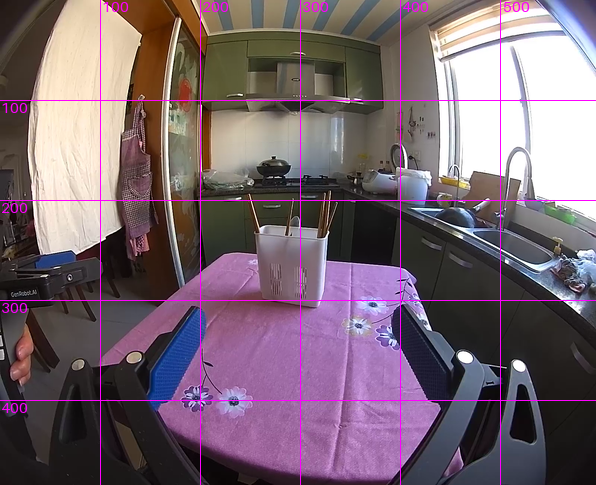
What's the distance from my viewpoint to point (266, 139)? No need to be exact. around 2.22 metres
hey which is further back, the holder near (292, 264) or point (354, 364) the holder near (292, 264)
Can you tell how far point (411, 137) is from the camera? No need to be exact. around 1.65 metres
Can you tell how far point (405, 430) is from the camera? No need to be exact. around 0.20 metres
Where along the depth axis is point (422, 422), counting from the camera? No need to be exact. around 0.20 metres
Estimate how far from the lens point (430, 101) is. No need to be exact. around 1.29 metres
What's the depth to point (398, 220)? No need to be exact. around 1.11 metres
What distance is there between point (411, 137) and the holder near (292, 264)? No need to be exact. around 1.84 metres
